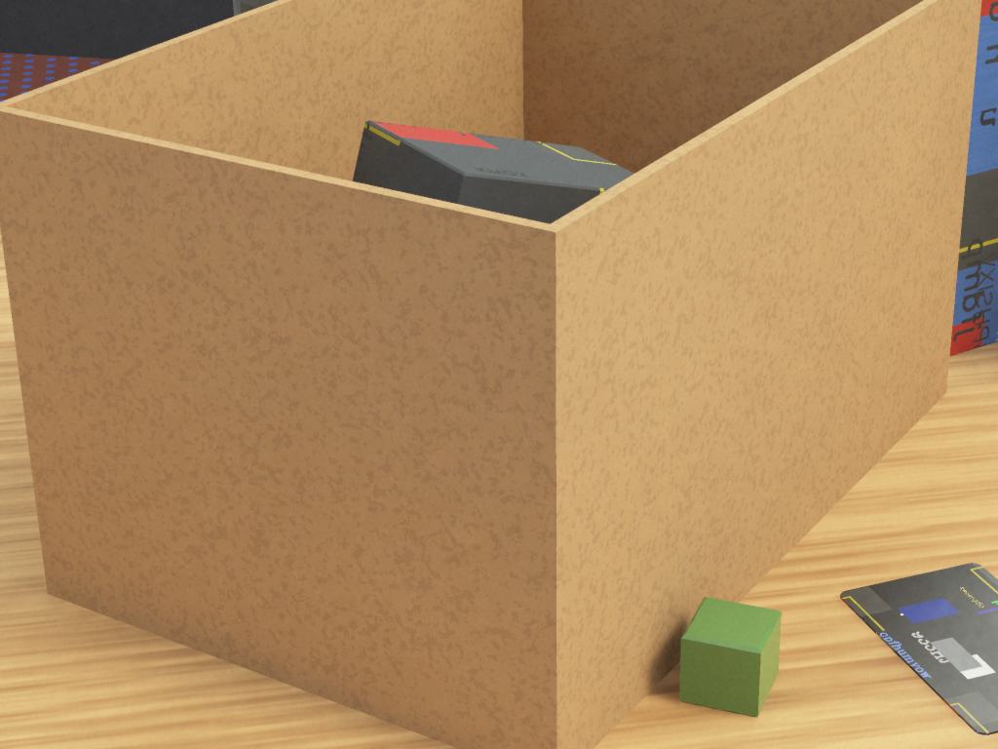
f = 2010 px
[request] which is deeper the cube at pixel (730, 656) or the spot at (848, 410)
[reply] The spot at (848, 410) is further.
[request] For the log: distance between the card at pixel (941, 634) and the cube at pixel (730, 656)? Report lengths in centimetres. Roughly is fine.
[reply] Estimated: 9 cm.
[request] Does the spot at (507, 17) or the card at pixel (941, 634) sit farther from the camera?
[reply] That would be the spot at (507, 17).
[request] If I drew a straight line from the spot at (572, 273) to the spot at (494, 9), how long would it be? Report lengths in centimetres. Roughly is fine.
[reply] They're about 33 cm apart.
